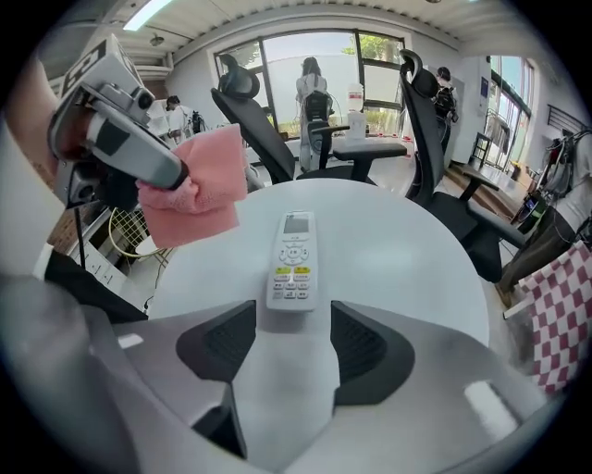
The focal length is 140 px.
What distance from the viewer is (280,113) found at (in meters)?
2.414

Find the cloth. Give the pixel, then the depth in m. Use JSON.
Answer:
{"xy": [196, 190], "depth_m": 0.091}

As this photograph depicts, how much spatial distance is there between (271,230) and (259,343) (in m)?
0.159

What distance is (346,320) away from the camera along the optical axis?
0.081m

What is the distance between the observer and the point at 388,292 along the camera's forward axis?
133 mm

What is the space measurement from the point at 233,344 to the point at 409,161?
3270 millimetres

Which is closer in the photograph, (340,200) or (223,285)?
(223,285)

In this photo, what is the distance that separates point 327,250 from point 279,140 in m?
0.735

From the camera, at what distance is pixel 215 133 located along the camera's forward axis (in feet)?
0.277

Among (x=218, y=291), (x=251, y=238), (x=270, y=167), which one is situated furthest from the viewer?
(x=270, y=167)

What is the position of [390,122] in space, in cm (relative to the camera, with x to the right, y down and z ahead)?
(207.9, -242.7, 217.4)

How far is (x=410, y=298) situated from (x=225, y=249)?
26.0 cm

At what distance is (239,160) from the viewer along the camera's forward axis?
0.328 feet

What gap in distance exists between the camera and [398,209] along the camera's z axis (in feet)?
0.714

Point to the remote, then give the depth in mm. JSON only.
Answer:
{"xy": [293, 262], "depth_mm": 154}

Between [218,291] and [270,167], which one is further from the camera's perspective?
[270,167]

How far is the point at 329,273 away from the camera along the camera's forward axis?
16.1cm

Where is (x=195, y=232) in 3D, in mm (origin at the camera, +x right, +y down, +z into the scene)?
(-84, -2, 105)

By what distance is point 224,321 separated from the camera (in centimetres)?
6.8
